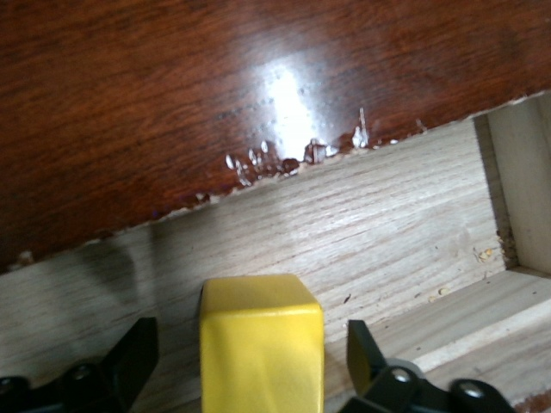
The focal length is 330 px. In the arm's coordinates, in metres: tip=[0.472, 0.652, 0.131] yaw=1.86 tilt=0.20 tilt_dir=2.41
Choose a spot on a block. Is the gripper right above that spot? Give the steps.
Block: pixel (260, 349)
Going straight down, the gripper lands at: (255, 329)
Offset right in the picture ≈ -0.001 m
Offset up in the picture ≈ 0.006 m (measured in the arm's xy plane; from this camera angle, the point appears below the landing spot)
Picture right, in the arm's axes = (cos(yaw), sin(yaw)) = (cos(1.86), sin(1.86)) = (-0.285, 0.958)
Picture up, in the arm's axes = (-sin(yaw), cos(yaw)) = (-0.958, -0.285)
Move = offset right × picture right + offset up × picture up = -0.001 × (-0.285, 0.958) + 0.006 × (-0.958, -0.285) = (-0.005, -0.003) m
Goal = tip + move = (0.472, 0.652) + (-0.005, -0.003) = (0.467, 0.649) m
Length of the move = √((-0.005)² + (-0.003)²) = 0.006 m
Lined up (within 0.02 m)? 0.006 < 0.02, so yes
